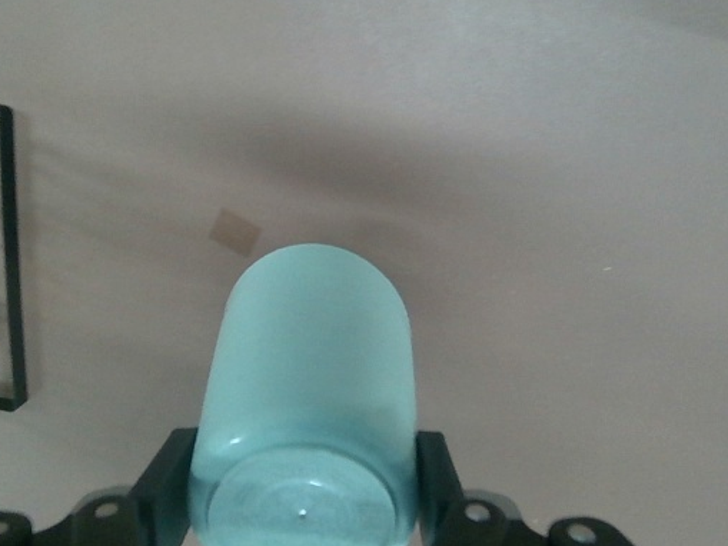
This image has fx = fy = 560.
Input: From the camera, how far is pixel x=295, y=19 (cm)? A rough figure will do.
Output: 32 centimetres
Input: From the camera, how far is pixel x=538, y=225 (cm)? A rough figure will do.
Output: 34 centimetres
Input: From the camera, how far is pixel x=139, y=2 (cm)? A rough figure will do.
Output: 32 centimetres
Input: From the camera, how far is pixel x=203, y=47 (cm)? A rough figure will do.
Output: 32 centimetres
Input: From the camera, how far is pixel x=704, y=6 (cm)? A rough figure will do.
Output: 30 centimetres
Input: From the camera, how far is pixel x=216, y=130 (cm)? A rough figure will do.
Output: 34 centimetres
